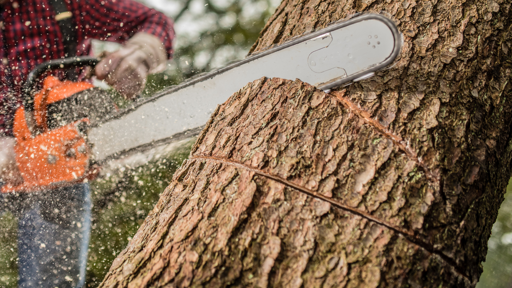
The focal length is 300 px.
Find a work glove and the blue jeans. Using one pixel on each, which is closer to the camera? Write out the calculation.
Work glove: pixel (132, 64), depth ~ 65.9 cm
Blue jeans: pixel (55, 239), depth ~ 76.4 cm
Depths: 65.9 < 76.4
Closer: work glove
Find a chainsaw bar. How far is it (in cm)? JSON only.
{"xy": [217, 85], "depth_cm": 47.8}
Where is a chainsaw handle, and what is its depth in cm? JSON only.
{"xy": [51, 66], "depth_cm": 52.8}
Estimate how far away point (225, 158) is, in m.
0.370
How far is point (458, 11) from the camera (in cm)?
41.6
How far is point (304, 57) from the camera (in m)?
0.421
